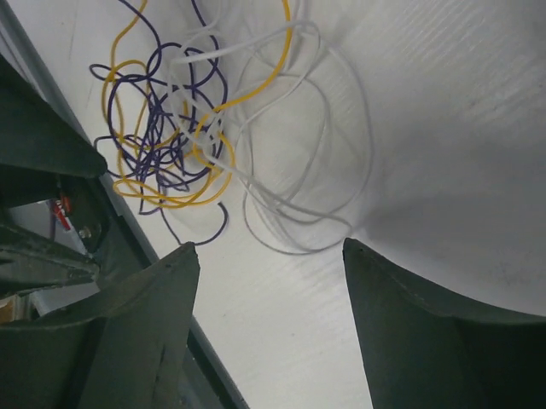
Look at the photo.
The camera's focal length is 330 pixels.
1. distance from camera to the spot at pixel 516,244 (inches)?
4.6 inches.
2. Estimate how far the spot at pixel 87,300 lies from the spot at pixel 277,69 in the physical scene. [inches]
4.8 inches.
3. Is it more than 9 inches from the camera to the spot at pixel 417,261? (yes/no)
No.
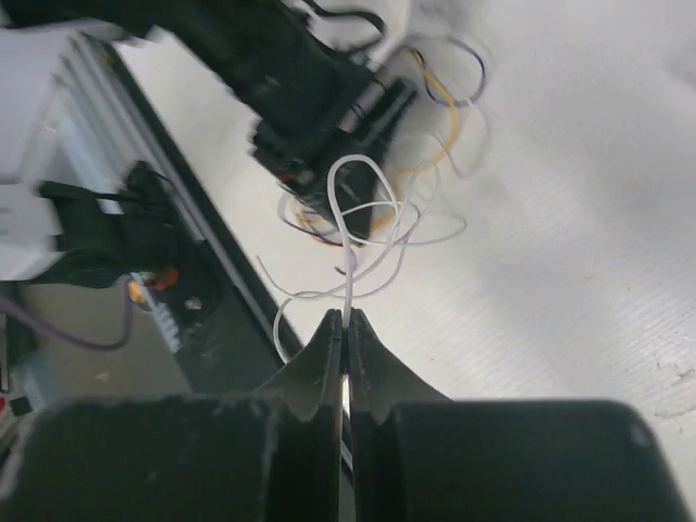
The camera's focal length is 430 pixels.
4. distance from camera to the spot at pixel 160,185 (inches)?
18.6 inches.
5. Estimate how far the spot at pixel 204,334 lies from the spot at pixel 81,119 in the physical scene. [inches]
13.6 inches.
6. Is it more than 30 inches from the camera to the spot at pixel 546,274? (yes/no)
No.
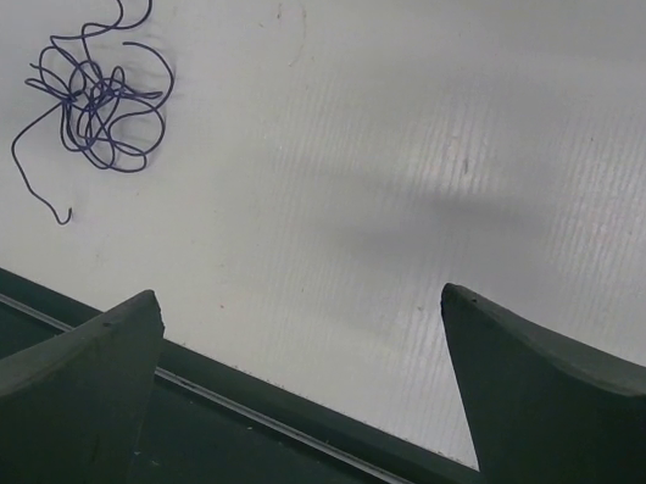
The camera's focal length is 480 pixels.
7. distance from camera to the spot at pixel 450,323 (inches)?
5.7 inches.
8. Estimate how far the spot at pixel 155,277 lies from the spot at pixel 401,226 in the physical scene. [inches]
7.3 inches.
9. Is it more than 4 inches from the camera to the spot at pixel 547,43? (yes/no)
Yes.
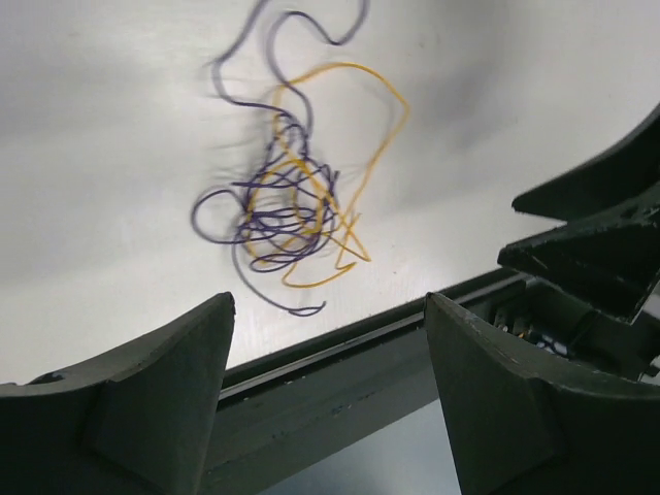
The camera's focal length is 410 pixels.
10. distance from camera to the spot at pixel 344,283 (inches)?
13.7 inches.
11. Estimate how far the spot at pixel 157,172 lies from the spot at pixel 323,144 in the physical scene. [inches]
4.4 inches.
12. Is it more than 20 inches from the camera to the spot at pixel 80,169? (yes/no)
No.
